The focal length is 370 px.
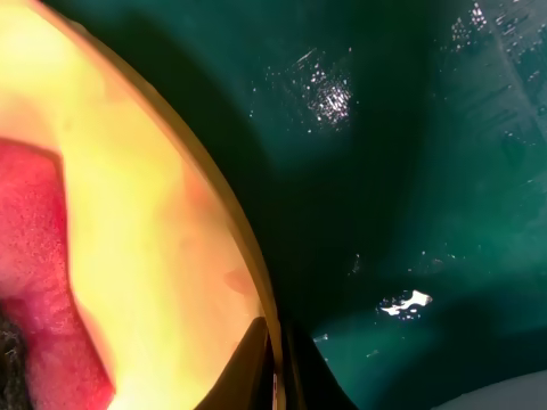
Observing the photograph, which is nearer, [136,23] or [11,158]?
[136,23]

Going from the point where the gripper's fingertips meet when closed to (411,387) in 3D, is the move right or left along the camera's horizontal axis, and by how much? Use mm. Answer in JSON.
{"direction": "right", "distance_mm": 35}

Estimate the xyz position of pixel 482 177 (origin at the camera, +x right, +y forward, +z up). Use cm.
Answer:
(4.2, 7.4, 0.6)

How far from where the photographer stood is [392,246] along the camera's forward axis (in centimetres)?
8.3

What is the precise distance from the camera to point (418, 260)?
0.08 metres

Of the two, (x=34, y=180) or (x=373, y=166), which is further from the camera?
(x=34, y=180)

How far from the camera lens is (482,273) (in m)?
0.08

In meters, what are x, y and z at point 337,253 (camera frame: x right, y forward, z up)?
(0.015, 0.087, -0.011)

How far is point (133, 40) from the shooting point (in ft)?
0.26

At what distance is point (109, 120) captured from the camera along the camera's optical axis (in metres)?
0.09

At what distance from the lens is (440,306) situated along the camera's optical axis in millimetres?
85

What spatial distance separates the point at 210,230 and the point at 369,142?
4.3cm

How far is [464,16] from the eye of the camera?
6.4 cm

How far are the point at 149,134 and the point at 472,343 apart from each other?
0.09 metres

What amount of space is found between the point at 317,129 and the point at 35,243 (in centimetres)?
8.6

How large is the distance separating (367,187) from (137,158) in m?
0.05

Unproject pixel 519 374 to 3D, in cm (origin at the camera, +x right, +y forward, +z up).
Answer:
(5.8, 8.6, -4.0)

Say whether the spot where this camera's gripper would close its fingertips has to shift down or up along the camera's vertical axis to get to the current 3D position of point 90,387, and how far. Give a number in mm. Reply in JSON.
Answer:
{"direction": "down", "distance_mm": 25}

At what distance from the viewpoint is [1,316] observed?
4.50 inches

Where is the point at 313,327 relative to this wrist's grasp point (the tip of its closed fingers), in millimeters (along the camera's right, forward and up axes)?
(10, 1, 3)

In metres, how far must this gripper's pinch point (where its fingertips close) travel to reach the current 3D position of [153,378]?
0.05

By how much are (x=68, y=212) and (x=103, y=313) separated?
3.3 cm

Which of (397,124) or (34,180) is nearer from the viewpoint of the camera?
(397,124)

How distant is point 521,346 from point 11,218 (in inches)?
5.26

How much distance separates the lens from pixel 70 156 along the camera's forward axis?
0.09m
